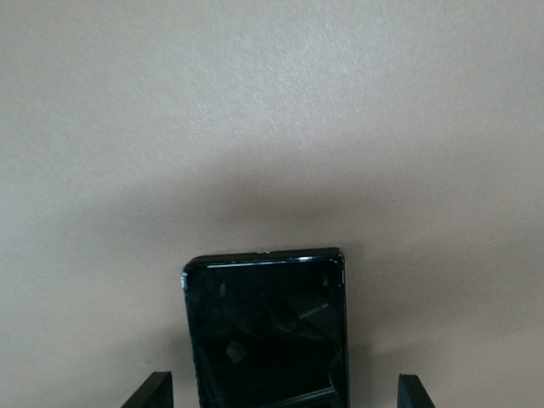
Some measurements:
Determine, in the wrist camera frame, whether the TCP must shift up or down to point straight at the black slab @ (269, 356). Up
If I wanted my jaws lined up with the black slab @ (269, 356), how far would I slide sideways? Left: 0.7 centimeters
